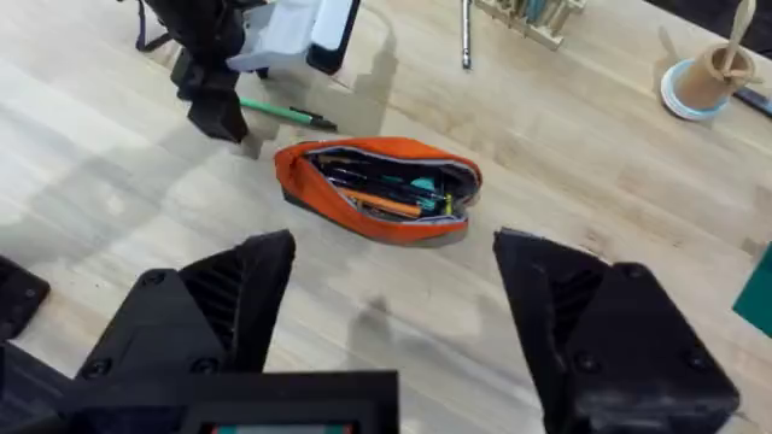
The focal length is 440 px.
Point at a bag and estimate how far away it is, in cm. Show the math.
Location: (392, 187)
Endpoints: (284, 190), (478, 190)
Span in pixels = 478 - 284 = 194 px
Physical span ~ 21.9 cm
Distance from the camera = focal length * physical span / span in pixels = 440 * 21.9 / 194 = 49.7 cm
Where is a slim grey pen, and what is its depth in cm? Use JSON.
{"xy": [465, 50], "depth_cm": 57.6}
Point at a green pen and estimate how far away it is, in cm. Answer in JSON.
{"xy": [306, 118], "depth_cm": 54.6}
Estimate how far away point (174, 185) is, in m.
0.531
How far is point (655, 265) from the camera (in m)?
0.527
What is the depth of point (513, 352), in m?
0.500
